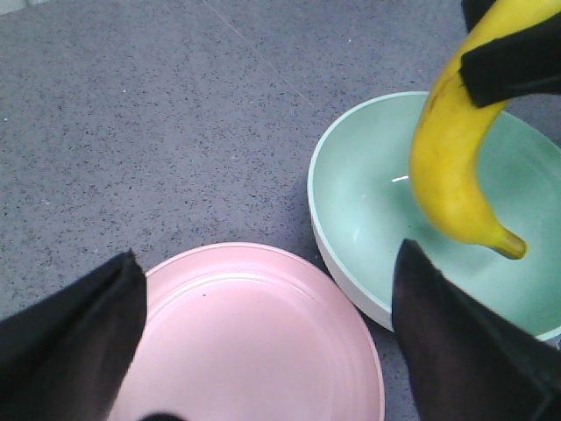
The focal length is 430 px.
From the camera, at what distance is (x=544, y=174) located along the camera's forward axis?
1.055ft

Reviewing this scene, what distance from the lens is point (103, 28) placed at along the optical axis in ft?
1.70

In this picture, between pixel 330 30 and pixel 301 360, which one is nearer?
pixel 301 360

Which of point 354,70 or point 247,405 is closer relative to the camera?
point 247,405

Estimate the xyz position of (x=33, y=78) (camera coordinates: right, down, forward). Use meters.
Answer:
(-0.264, -0.120, 0.463)

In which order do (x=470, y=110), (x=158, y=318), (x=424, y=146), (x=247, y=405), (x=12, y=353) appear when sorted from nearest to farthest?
(x=12, y=353)
(x=470, y=110)
(x=424, y=146)
(x=247, y=405)
(x=158, y=318)

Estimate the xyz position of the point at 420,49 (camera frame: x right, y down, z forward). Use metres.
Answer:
(0.170, -0.173, 0.528)

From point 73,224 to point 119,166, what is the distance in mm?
68

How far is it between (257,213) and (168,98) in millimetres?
171

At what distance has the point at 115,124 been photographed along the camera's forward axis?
0.43 metres

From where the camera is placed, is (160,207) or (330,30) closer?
(160,207)

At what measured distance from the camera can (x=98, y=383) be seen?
88 mm

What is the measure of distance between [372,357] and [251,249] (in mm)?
117

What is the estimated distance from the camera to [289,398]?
296 millimetres

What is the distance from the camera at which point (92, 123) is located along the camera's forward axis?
43.1cm

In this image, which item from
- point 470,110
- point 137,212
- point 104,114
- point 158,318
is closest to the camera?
point 470,110

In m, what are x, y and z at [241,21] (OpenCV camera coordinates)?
(-0.050, -0.213, 0.542)

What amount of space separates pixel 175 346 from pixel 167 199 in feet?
0.43

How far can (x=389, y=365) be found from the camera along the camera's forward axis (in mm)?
314

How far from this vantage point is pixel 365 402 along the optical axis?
0.28m

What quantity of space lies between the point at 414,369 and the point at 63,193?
0.36 meters

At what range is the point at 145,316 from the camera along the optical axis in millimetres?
109

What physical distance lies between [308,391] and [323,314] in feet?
0.18
